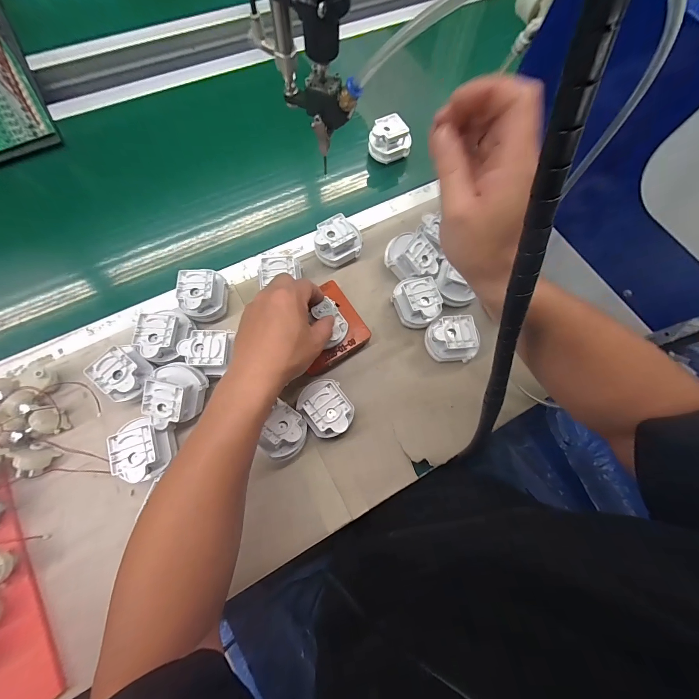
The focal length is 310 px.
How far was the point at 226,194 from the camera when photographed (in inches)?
35.16

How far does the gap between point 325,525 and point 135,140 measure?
0.877 metres

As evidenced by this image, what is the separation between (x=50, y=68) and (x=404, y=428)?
2.982 ft

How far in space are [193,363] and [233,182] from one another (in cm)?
74.1

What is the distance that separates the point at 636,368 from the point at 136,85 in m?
1.013

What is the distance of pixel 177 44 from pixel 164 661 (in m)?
1.052

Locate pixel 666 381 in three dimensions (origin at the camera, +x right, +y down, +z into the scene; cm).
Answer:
(26.9, 2.7, 26.1)

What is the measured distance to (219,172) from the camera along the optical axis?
0.854 m

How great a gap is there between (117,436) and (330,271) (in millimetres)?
336

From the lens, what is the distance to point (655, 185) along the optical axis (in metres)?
0.294

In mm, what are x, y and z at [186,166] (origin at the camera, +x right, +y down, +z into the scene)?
(-422, -474, 797)

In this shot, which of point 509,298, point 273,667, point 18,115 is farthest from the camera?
point 18,115

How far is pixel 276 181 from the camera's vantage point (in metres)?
0.926

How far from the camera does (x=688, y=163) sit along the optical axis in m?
0.266

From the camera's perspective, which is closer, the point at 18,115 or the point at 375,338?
the point at 375,338

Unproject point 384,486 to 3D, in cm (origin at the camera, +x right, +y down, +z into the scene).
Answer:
(4.4, 17.2, 38.6)

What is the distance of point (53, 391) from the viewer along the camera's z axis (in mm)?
378

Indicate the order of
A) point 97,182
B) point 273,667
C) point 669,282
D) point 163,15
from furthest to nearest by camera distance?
point 163,15 → point 97,182 → point 273,667 → point 669,282

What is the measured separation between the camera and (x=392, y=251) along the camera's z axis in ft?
1.433

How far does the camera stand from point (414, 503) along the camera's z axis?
400 millimetres

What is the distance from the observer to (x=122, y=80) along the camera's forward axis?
66.5cm

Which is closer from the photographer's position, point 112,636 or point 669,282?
point 112,636

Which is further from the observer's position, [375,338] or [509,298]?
[375,338]
